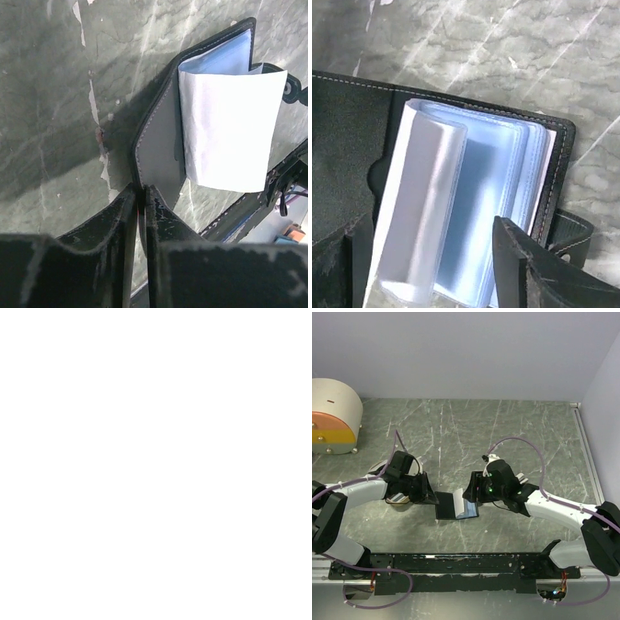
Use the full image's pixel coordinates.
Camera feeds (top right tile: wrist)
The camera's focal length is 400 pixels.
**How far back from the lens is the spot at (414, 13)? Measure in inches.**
Approximately 8.7 in

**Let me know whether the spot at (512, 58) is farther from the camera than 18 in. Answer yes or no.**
No

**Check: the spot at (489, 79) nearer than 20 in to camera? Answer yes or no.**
Yes

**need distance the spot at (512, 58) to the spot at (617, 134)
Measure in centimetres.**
Approximately 6.1 cm

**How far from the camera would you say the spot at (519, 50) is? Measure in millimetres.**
Approximately 196 mm

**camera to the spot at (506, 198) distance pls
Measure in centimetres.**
Approximately 18.8 cm

